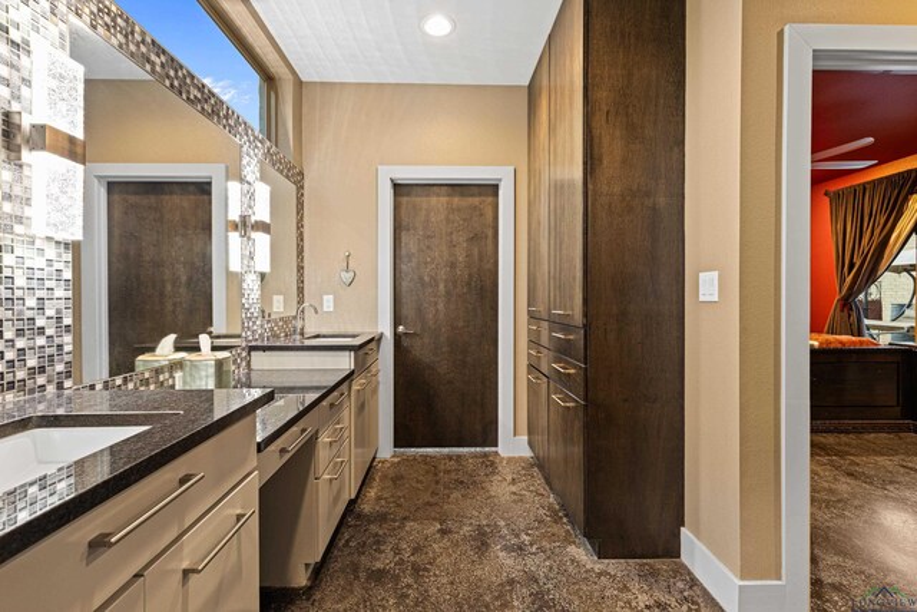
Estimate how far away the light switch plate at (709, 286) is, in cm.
181.9
